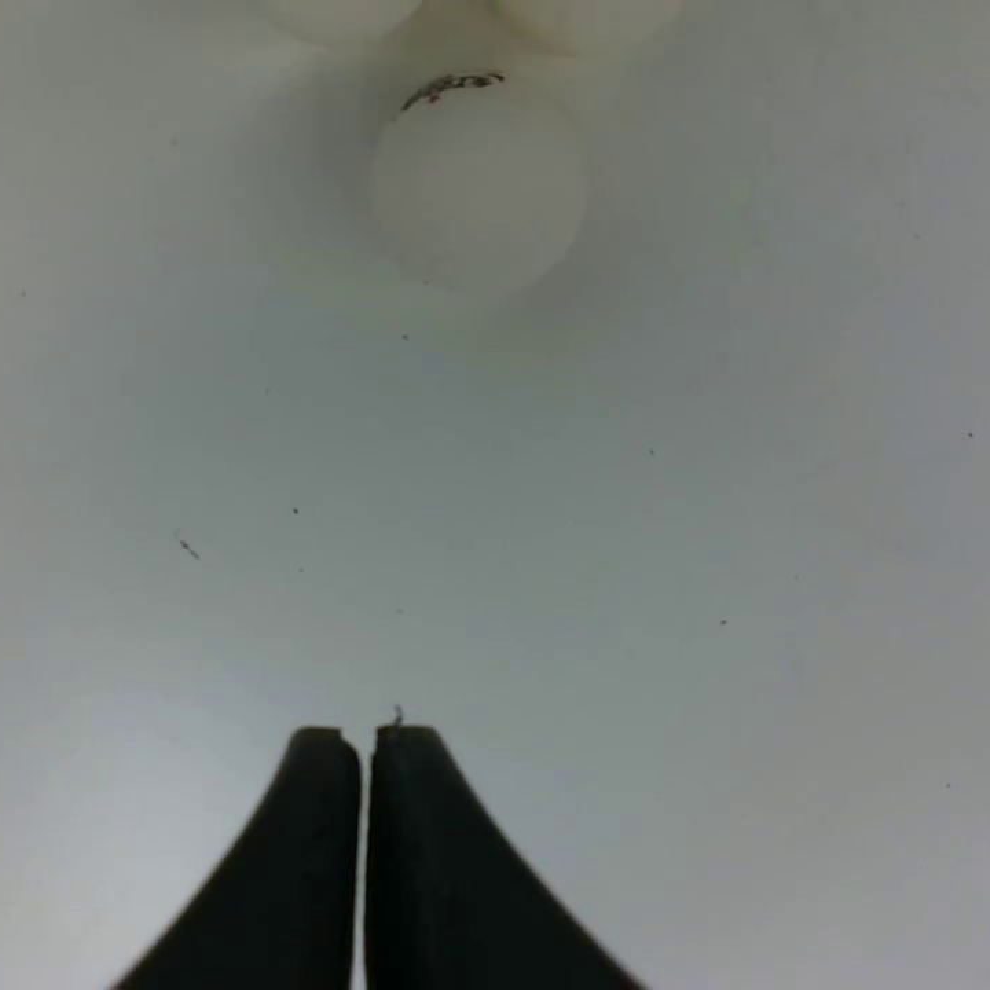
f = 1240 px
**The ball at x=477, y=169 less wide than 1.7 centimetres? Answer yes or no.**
no

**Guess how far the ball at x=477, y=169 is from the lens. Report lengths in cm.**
Roughly 21.5 centimetres.

